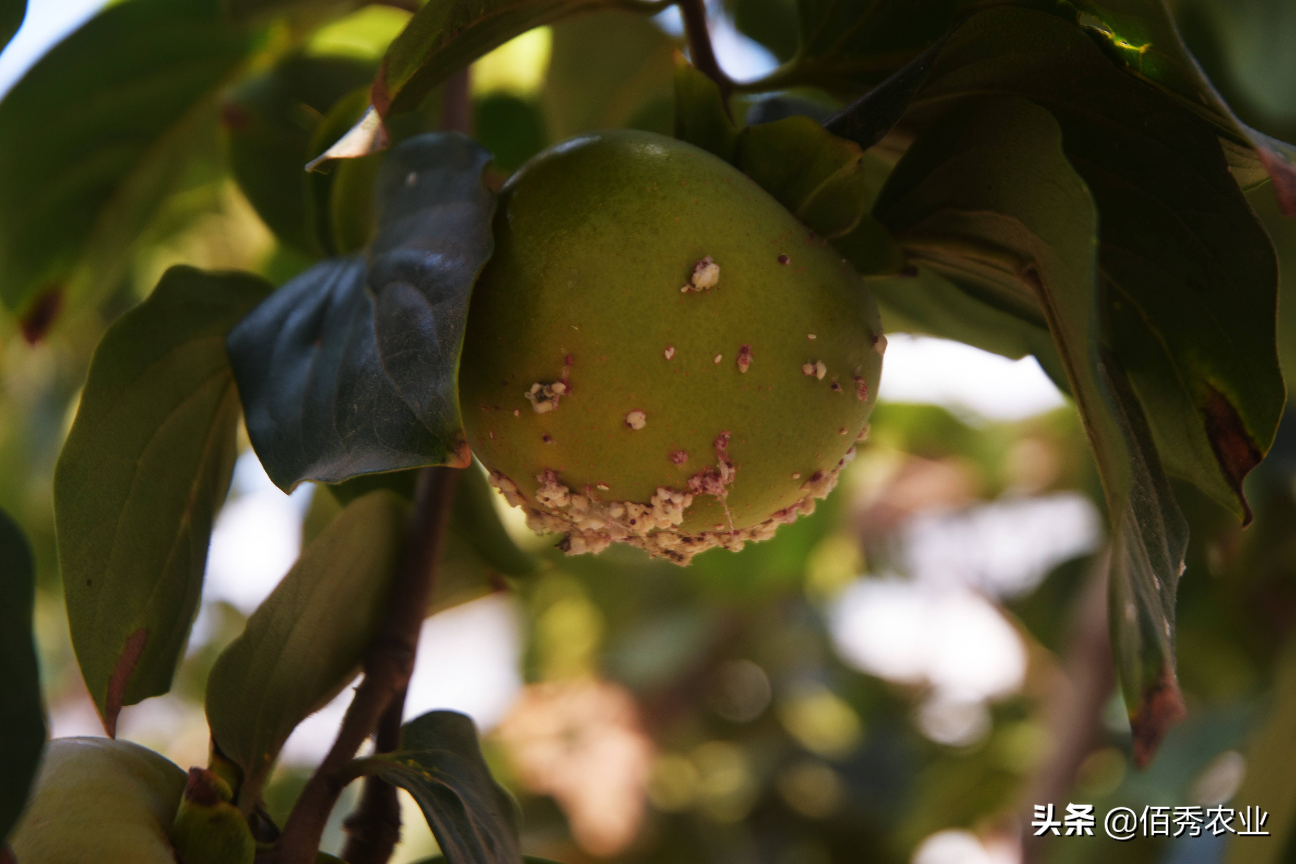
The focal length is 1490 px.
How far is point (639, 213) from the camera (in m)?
0.24
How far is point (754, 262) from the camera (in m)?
0.24
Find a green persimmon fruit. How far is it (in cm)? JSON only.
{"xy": [661, 349], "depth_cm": 23.7}
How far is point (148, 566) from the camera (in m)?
0.27
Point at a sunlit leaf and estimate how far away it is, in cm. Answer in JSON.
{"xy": [1049, 275], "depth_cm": 22.9}
